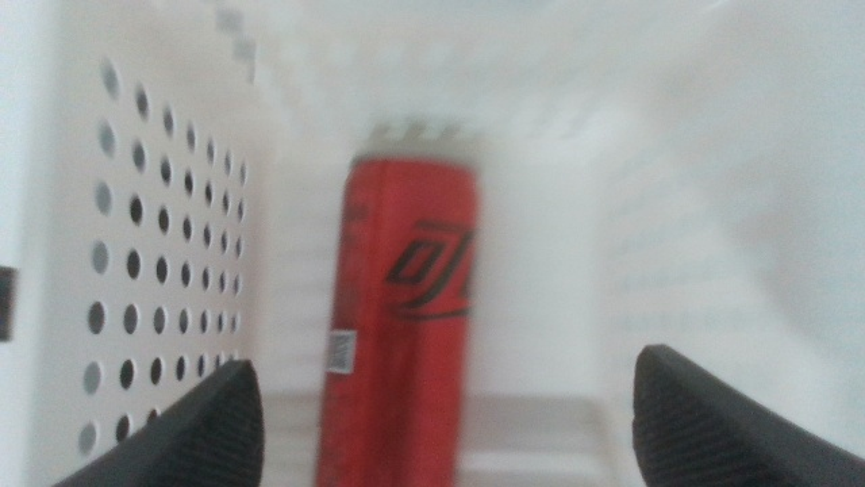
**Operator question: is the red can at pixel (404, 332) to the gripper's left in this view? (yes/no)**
yes

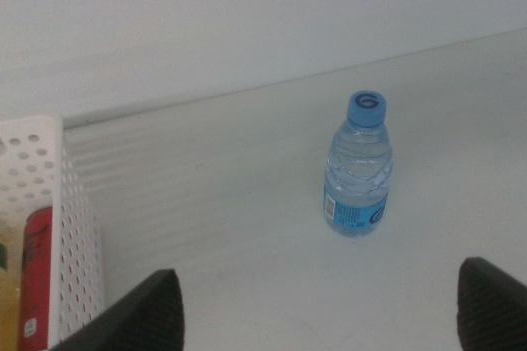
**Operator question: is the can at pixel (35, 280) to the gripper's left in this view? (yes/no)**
yes

